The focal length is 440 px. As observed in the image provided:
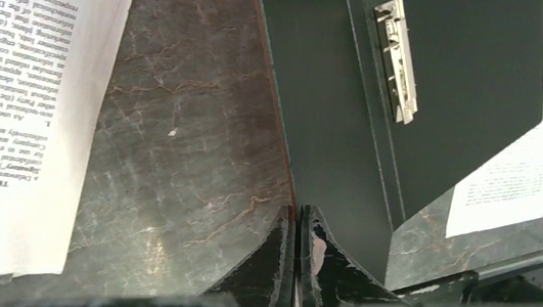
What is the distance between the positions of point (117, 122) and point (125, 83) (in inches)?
0.91

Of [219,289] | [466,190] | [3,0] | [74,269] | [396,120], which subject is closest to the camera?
[219,289]

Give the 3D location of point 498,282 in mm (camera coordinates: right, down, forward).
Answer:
(288, 164, 534)

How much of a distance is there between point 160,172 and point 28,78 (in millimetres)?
89

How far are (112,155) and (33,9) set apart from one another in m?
0.086

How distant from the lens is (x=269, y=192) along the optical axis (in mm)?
331

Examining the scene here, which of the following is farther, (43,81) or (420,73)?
(420,73)

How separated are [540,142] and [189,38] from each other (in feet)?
1.475

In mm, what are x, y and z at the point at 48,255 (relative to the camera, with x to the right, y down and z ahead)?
(-127, 58, 261)

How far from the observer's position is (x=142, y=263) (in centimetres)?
29.5

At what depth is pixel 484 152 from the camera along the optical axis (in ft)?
1.418

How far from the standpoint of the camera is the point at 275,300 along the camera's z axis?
74 millimetres

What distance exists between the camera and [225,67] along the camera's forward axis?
0.946 feet

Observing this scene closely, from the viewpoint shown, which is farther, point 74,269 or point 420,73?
point 420,73

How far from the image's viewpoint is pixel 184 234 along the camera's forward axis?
0.305 m

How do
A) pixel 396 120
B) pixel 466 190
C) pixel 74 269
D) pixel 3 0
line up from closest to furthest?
pixel 3 0, pixel 74 269, pixel 396 120, pixel 466 190

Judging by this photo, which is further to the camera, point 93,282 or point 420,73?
point 420,73

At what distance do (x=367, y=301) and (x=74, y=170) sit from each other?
0.223 metres

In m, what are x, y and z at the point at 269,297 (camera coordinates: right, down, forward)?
(0.000, 0.025, 0.076)

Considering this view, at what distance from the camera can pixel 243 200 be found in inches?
12.65

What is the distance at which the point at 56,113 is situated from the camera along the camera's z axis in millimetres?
244

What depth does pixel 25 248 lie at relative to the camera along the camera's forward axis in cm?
25.1

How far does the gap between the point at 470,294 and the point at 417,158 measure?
0.814 ft
